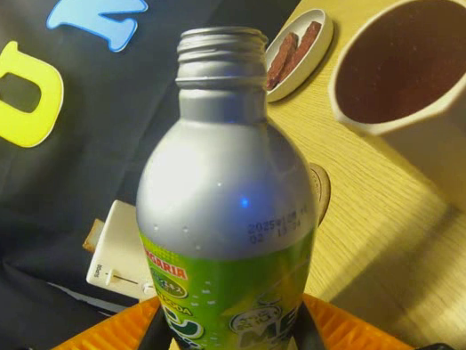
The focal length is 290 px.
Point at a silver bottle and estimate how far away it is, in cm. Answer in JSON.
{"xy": [224, 208], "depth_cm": 8.0}
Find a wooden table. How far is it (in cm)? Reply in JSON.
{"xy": [455, 280], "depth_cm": 13.8}
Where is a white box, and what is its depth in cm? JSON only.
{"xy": [119, 255], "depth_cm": 46.1}
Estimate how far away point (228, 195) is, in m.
0.080
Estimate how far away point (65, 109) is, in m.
0.690
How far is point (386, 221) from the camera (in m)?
0.215
